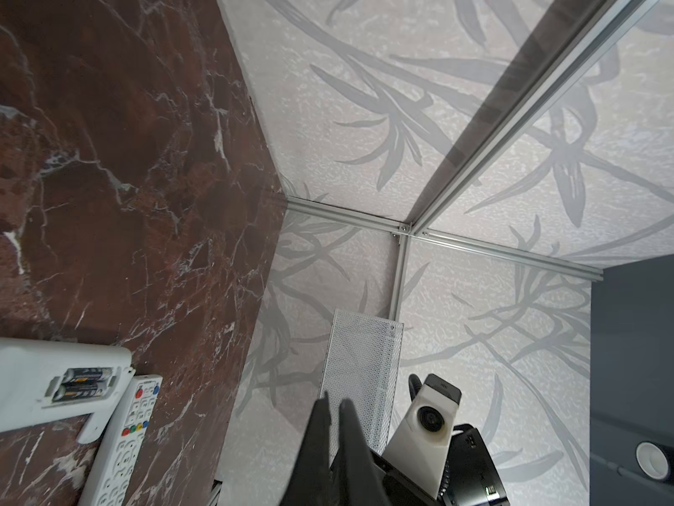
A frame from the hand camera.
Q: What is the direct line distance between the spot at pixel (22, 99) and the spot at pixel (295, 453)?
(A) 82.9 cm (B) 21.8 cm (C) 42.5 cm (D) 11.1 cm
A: A
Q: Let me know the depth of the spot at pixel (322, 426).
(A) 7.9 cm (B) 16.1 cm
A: A
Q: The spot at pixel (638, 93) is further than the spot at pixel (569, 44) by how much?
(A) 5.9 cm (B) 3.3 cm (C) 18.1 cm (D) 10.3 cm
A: A
